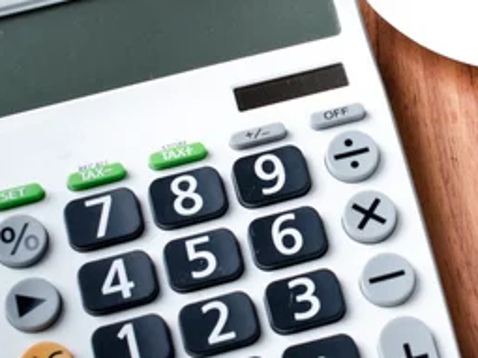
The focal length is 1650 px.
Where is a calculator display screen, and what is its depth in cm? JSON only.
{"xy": [141, 30], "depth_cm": 54.9}
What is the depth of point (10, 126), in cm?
54.0
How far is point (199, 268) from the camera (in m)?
0.520
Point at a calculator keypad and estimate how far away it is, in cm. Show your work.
Pixel: (239, 308)
Edges: (10, 312), (411, 293)
Size in pixels = sqrt((411 - 10)^2 + (312 - 293)^2) = 401 px
Physical size: about 12.6 cm
Depth = focal length * physical size / size in pixels = 1650 * 12.6 / 401 = 51.8 cm
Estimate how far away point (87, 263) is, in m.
0.522
